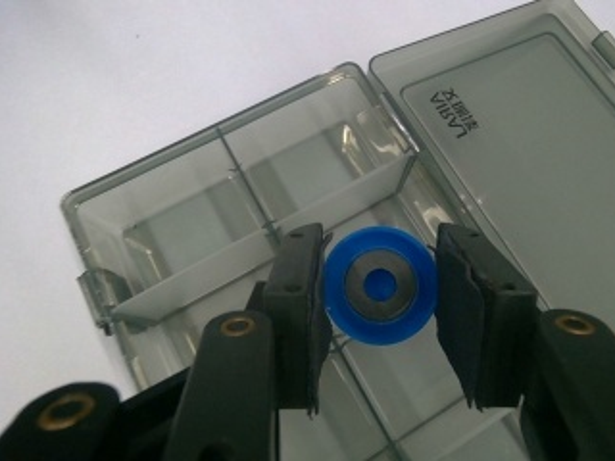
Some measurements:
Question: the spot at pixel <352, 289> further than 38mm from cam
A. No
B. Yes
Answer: B

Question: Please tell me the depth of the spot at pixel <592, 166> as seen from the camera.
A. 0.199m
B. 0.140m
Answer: A

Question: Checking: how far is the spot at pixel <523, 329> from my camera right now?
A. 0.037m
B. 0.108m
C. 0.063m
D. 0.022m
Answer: C

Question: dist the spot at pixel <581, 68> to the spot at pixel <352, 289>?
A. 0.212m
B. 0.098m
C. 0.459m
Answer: A

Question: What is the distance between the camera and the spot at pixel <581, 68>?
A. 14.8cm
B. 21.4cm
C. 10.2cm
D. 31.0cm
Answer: B

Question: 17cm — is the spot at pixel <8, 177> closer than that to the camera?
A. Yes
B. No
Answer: B

